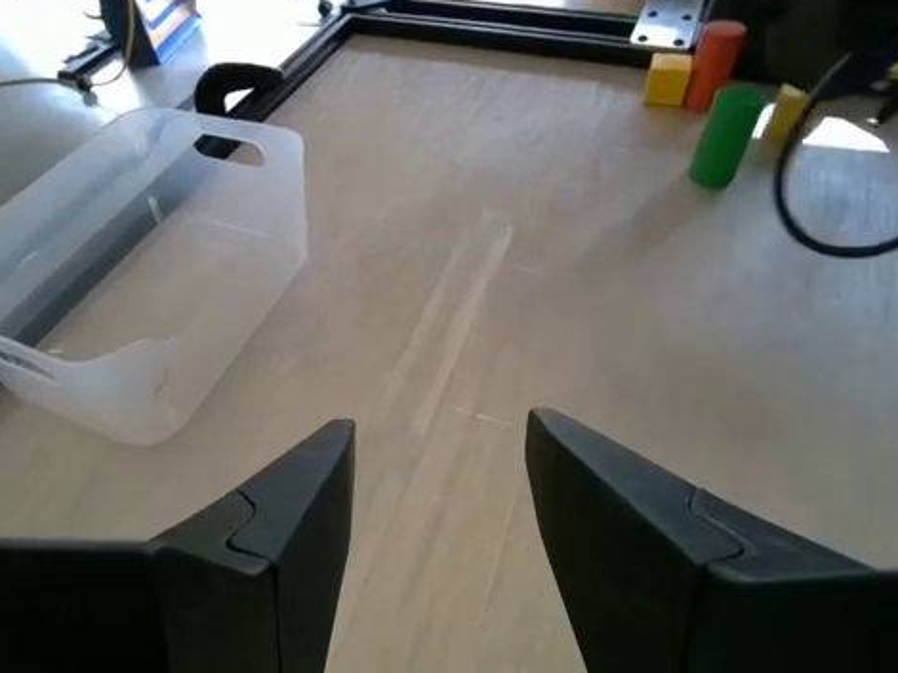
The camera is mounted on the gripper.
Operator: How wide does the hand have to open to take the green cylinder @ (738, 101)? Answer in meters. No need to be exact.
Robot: 0.03 meters
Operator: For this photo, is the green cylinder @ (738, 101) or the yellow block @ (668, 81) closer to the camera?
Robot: the green cylinder
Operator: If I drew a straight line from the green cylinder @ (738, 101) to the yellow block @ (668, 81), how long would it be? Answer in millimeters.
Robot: 112 millimeters
